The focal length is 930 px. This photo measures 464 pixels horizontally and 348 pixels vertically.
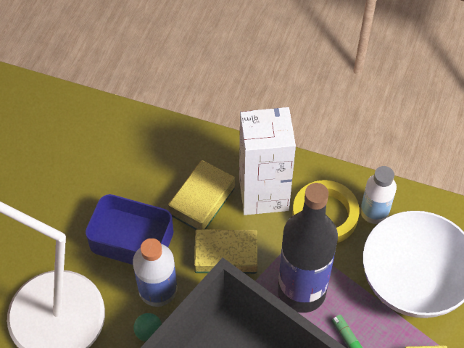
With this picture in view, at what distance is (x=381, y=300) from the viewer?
1383mm

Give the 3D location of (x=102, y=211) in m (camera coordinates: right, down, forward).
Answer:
(-0.209, 0.060, 1.505)

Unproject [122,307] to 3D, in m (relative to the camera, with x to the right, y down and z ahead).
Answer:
(-0.168, 0.205, 1.434)

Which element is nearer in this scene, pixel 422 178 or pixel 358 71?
pixel 422 178

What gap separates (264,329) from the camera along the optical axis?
1.401 m

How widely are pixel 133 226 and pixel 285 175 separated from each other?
268 millimetres

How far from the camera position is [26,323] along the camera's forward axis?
55.13 inches

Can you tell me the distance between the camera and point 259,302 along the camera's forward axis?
1.335m

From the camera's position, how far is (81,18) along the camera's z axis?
2972 mm

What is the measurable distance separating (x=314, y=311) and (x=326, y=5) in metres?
1.752

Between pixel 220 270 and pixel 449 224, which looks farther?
pixel 449 224

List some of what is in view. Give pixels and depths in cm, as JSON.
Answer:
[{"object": "bottle", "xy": [155, 273], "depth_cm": 134.6}, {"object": "bowl", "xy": [416, 264], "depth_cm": 146.7}]

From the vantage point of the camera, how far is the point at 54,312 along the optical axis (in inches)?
54.68

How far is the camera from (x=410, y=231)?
1470 mm

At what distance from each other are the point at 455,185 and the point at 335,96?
17.76 inches

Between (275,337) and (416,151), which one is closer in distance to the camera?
(275,337)

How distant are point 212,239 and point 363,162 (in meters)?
1.301

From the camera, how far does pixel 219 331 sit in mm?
1409
